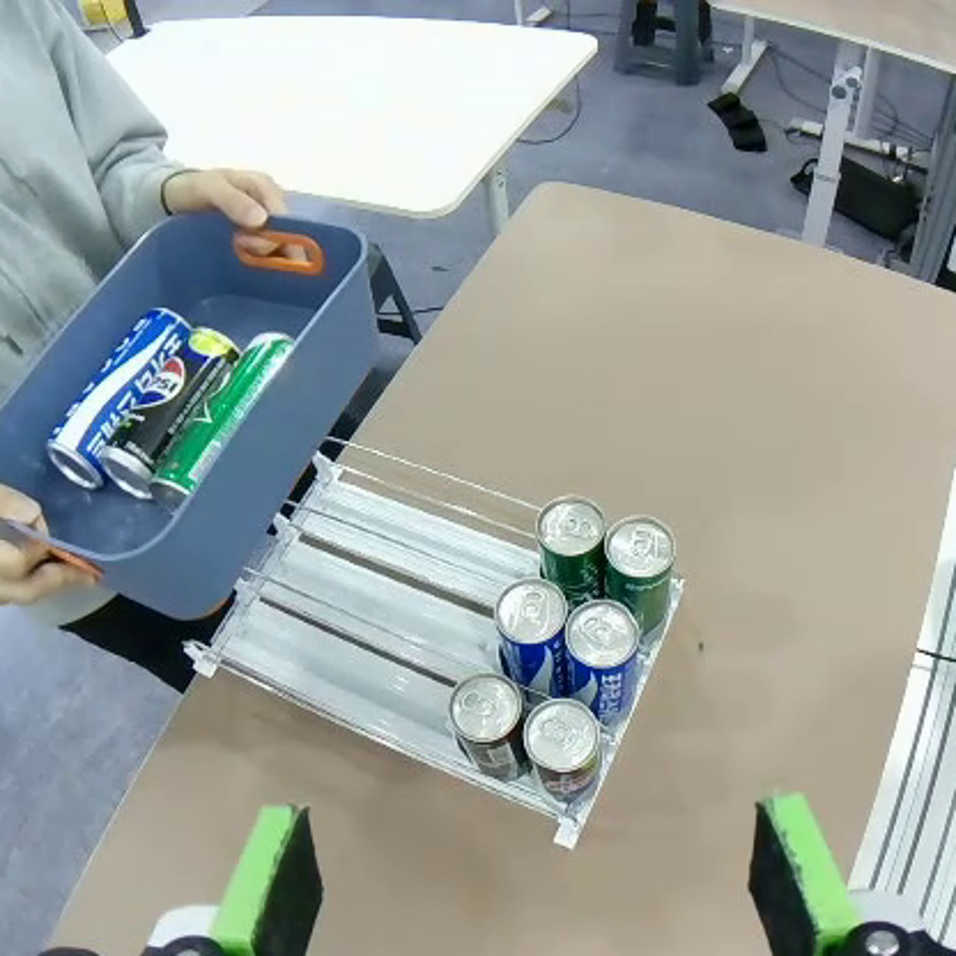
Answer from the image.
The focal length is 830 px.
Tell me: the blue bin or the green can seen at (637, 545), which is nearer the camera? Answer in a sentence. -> Checking the blue bin against the green can seen at (637, 545), the one with less depth is the blue bin.
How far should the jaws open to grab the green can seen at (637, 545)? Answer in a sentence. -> The true width of the green can seen at (637, 545) is 4.7cm.
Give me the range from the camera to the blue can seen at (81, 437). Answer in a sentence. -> The blue can seen at (81, 437) is at a depth of 54.2cm.
